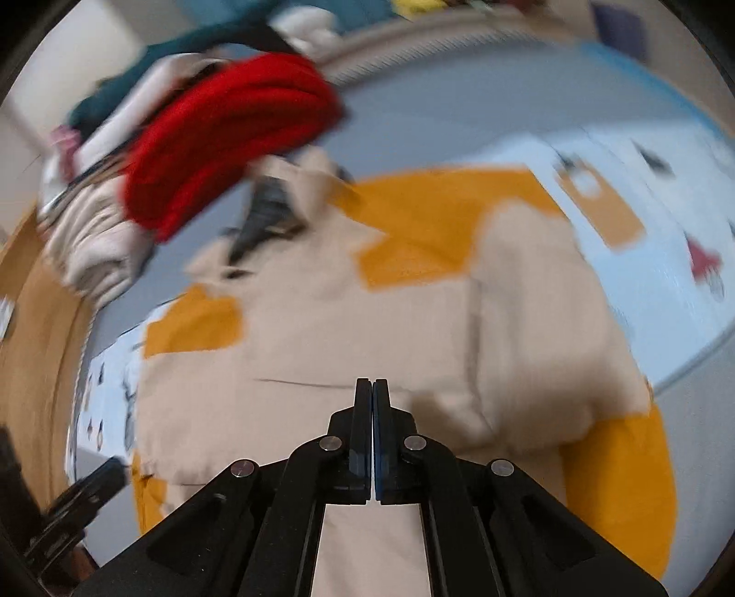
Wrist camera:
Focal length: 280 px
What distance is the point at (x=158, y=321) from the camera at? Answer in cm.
Approx. 36.8 cm.
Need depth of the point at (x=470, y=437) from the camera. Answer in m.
Approx. 0.151 m.
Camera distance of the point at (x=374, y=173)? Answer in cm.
Approx. 33.9 cm.
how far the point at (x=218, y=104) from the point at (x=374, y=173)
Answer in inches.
Approx. 13.3 in.
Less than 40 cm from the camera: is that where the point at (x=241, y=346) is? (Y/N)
Y.
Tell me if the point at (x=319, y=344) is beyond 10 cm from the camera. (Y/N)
Y.
